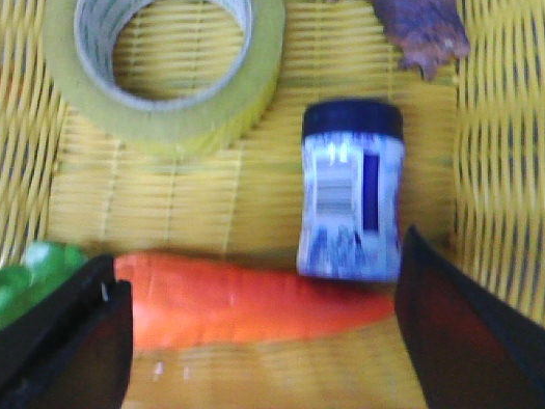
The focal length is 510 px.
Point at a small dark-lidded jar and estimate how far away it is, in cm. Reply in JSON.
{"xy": [350, 192], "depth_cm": 22.4}
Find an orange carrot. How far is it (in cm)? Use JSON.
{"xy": [245, 301], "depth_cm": 22.7}
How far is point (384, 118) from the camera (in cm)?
23.2
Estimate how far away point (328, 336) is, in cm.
22.8
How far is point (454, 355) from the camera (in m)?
0.088
